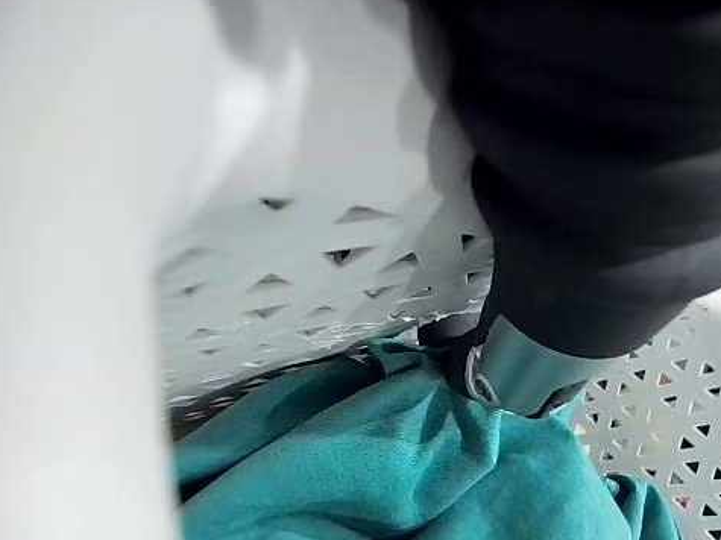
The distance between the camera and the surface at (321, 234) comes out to 7 centimetres.
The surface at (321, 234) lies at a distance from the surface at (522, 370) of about 5 centimetres.
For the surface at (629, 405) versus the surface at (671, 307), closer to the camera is the surface at (671, 307).
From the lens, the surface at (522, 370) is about 9 centimetres away.
